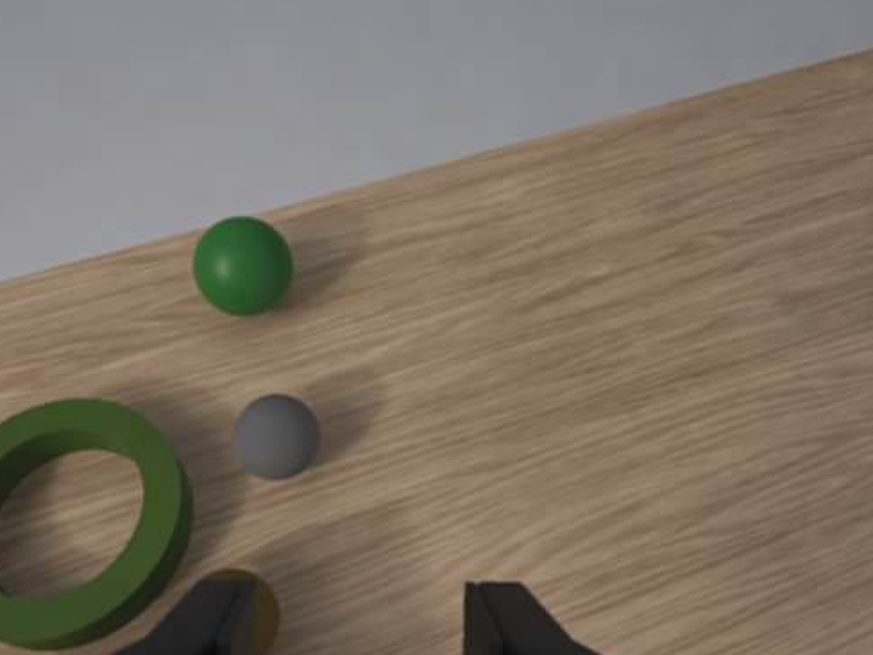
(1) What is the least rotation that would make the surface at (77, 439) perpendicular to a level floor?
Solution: ~0°
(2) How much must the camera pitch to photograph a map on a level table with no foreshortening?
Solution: ~35°
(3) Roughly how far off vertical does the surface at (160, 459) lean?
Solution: ~90°
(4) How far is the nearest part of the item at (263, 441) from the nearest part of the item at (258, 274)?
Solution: ~5.3 centimetres
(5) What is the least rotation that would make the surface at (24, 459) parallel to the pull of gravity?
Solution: ~0°
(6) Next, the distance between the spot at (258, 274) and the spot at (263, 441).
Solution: ~8.9 centimetres
